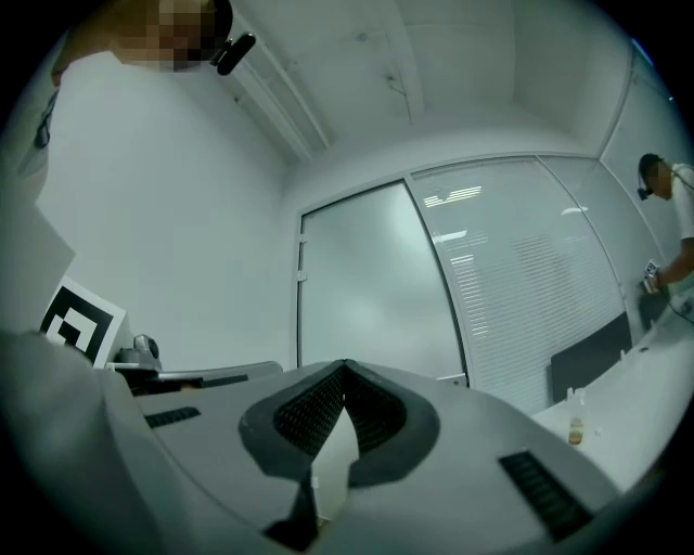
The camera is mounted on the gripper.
For this photo, is the point at (425, 139) or the door located at (369, 293) closer to the camera?
The door located at (369, 293)
Range to the point at (423, 168) (inches)?
Around 41.4 inches
From the camera, how far is the point at (335, 227) (inches)?
Around 47.4 inches
Is the point at (401, 273) less than 80 inches away from where the picture was taken? (Y/N)
Y
As seen in the photo, which lies farther from the camera: the point at (280, 221) or the point at (260, 309)?
The point at (280, 221)
What's the camera depth reading for the point at (398, 363) (inches)?
Around 29.1 inches
Estimate the distance that separates the point at (280, 221) and the door located at (369, 293). Use inches.
Around 44.8 inches
